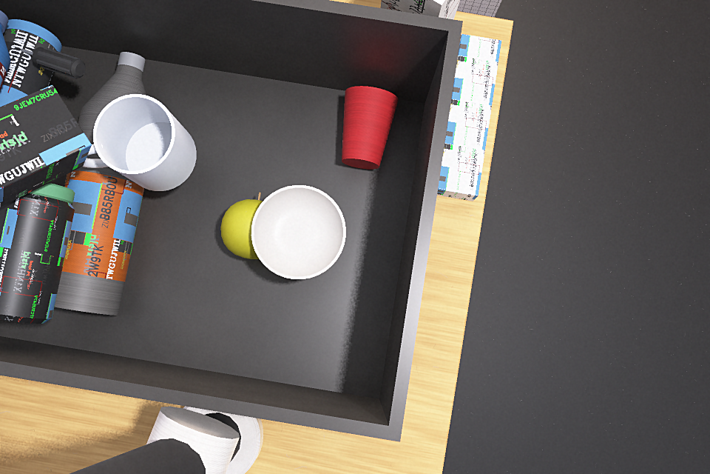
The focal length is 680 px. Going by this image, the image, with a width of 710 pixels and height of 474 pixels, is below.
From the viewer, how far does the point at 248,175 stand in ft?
2.807

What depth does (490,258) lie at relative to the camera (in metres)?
1.770

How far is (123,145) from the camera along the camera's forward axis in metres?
0.763

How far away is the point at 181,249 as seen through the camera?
844 mm

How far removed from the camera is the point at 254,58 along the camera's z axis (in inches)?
31.80

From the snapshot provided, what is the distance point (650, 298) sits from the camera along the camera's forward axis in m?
1.758

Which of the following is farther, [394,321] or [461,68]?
[461,68]

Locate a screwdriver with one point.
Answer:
(58, 62)

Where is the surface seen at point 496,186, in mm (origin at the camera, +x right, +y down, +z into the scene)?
(376, -134, 1794)

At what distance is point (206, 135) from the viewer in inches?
33.94

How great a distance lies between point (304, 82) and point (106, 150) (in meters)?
0.270

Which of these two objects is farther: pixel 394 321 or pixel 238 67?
pixel 238 67

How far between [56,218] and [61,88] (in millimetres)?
244

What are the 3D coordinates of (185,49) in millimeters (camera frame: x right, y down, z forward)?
(-205, -226, 818)

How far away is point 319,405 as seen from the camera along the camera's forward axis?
669 mm

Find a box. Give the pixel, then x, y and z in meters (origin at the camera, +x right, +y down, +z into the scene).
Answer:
(469, 117), at (0.140, -0.147, 0.832)

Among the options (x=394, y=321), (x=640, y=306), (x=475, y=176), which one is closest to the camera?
(x=394, y=321)

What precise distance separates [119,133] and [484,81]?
0.437 meters

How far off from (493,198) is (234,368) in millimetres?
1124
